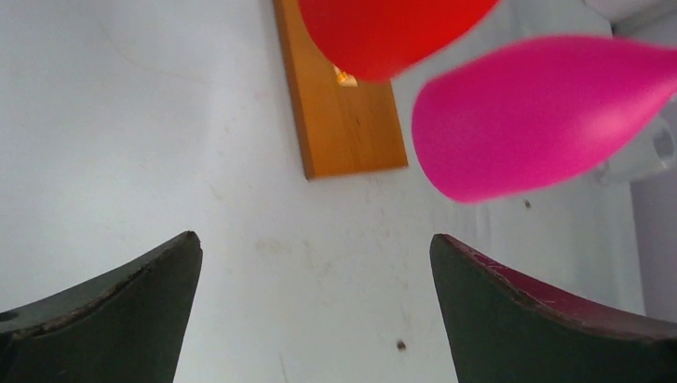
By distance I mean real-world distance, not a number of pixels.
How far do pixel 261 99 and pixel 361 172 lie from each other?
0.124 metres

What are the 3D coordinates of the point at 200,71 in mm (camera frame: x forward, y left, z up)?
(350, 123, 107)

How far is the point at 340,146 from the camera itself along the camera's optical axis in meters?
0.396

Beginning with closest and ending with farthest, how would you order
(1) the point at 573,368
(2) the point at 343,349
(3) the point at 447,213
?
(1) the point at 573,368
(2) the point at 343,349
(3) the point at 447,213

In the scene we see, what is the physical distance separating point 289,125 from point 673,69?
29.2 centimetres

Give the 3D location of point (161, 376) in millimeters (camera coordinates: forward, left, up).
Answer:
(110, 50, -53)

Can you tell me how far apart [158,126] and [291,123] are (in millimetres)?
124

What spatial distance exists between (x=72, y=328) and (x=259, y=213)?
28.9cm

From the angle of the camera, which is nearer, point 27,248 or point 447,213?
point 27,248

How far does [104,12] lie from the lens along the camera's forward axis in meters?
0.313

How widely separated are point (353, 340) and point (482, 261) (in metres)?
0.305

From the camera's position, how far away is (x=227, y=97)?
360 millimetres

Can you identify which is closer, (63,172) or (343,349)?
(63,172)

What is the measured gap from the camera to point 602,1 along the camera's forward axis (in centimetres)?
82.7

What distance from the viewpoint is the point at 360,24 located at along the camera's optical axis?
0.188m

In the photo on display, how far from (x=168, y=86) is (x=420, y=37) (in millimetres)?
234

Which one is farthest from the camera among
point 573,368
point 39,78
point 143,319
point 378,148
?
point 378,148

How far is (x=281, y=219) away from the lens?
1.212 feet

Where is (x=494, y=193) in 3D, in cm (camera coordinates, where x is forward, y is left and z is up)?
(22.1, -8.4, -0.1)

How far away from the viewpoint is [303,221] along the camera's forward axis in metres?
0.381

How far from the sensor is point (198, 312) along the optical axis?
31.5 cm

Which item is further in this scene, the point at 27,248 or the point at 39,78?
the point at 39,78

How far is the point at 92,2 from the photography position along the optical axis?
310mm
